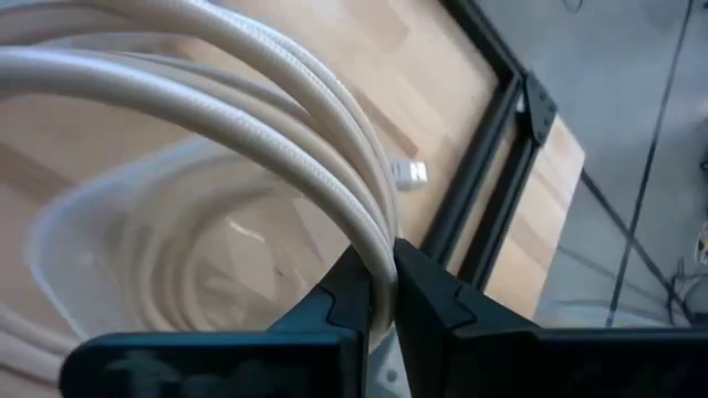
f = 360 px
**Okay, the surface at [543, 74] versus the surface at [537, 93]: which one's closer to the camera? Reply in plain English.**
The surface at [537, 93] is closer to the camera.

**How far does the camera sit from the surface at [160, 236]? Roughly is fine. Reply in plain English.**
Around 0.20 meters.

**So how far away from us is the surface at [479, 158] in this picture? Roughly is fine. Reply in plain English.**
Approximately 0.35 meters.

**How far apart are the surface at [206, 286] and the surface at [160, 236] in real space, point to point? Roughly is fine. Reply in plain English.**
That's roughly 0.04 meters.

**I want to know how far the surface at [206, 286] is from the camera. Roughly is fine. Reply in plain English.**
Roughly 0.22 meters.

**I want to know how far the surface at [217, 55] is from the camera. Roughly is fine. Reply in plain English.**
I'd say 0.23 meters.

